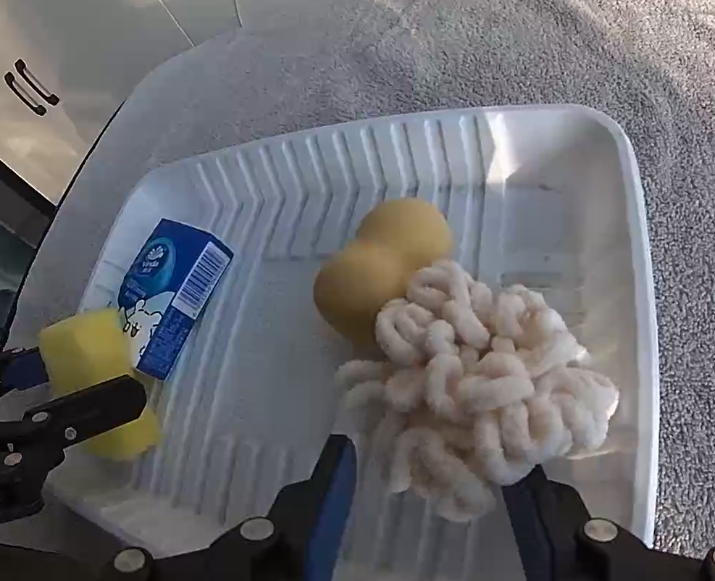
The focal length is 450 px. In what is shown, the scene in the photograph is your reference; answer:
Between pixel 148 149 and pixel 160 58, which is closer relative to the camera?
pixel 148 149

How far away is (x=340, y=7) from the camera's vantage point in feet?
1.126

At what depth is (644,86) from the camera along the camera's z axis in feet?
0.591

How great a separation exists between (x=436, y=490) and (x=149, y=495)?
148mm

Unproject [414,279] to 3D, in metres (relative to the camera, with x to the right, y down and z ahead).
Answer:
(0.017, -0.003, 0.133)

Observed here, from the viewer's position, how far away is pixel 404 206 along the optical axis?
0.153 meters

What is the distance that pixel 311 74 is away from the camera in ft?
0.956

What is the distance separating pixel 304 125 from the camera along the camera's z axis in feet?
0.856

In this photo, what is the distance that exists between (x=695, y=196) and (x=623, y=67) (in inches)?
3.86

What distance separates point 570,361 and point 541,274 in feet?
0.183

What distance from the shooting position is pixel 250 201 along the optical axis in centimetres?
23.9

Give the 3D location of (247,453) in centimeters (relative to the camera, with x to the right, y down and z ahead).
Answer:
(-4.7, 6.5, 16.9)

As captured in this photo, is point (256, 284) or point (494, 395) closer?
point (494, 395)

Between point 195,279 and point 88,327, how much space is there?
57 millimetres

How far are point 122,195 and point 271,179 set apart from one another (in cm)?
18.0

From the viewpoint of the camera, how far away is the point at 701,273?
130 mm

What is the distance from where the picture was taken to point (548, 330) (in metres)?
0.110

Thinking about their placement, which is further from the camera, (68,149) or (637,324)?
(68,149)

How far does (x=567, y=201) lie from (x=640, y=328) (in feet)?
0.249

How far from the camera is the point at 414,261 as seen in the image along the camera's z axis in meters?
0.140

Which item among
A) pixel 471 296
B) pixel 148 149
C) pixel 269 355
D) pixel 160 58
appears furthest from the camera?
pixel 160 58

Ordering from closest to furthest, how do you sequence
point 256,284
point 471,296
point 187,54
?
point 471,296, point 256,284, point 187,54

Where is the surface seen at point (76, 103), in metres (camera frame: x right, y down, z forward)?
(-0.529, -0.350, 0.649)
